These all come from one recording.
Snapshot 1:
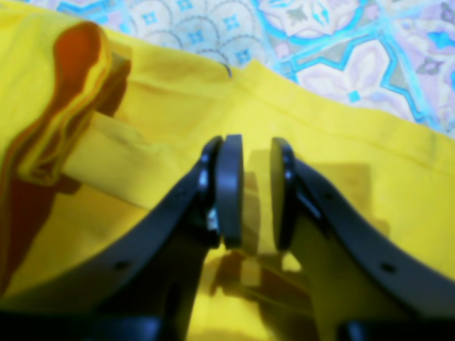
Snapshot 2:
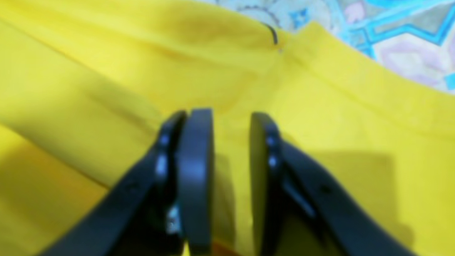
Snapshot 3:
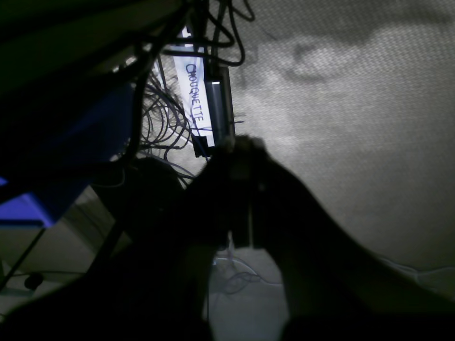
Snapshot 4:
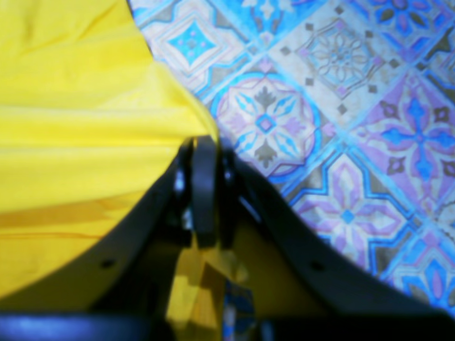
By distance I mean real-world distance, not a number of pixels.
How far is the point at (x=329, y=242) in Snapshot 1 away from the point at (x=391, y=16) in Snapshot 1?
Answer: Approx. 19.9 cm
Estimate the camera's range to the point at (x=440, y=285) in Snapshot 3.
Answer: Approx. 101.1 cm
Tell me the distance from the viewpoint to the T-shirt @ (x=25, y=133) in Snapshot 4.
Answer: Approx. 15.7 cm
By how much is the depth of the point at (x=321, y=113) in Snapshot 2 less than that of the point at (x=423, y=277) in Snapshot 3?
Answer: 81.7 cm
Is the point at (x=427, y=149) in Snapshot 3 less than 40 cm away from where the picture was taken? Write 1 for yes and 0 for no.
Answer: 0
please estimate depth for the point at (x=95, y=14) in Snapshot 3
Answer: Approx. 21.9 cm
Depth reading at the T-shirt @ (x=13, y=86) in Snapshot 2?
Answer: Approx. 16.7 cm
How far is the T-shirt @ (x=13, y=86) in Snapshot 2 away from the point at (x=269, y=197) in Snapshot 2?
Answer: Approx. 14.4 cm
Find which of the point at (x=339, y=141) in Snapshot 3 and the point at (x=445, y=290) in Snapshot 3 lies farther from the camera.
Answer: The point at (x=445, y=290) in Snapshot 3
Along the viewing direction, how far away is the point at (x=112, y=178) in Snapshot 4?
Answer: Approx. 15.7 cm
